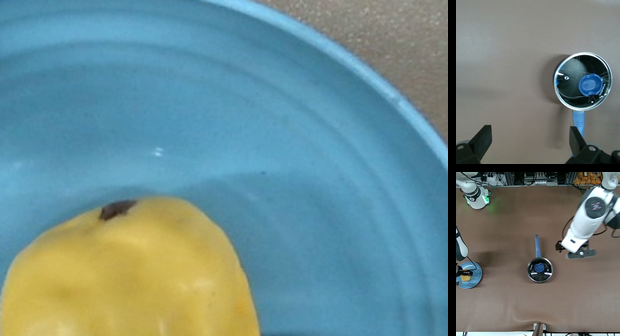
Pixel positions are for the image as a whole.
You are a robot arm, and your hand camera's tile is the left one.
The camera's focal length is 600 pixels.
**Question:** If I'm looking through this camera, how far away is the plate at (379,204) in cm? Digits only.
**Answer:** 15.0

**Question:** Quick one: the surface at (2,69) or the surface at (105,273), which is farther out from the camera?
**Answer:** surface at (2,69)

**Question:** Find the distance between the surface at (106,26) and the camera. Answer in cm. Digits only.
**Answer:** 13.7

**Question:** camera to the surface at (307,17) distance pls
Answer in cm. Digits only.
**Answer:** 15.1

**Question:** please estimate depth for the surface at (439,115)
Answer in cm. Digits only.
**Answer:** 15.6

**Question:** Tell me how far into the scene the surface at (222,198) sits, measured from the camera. Answer in cm. Digits only.
**Answer:** 15.6

**Question:** Please report the distance between the lens and the surface at (216,174). Answer in cm. Digits only.
**Answer:** 15.4

**Question:** How far does the plate at (379,204) sit from the surface at (106,26) in cm? Digits only.
**Answer:** 7.9

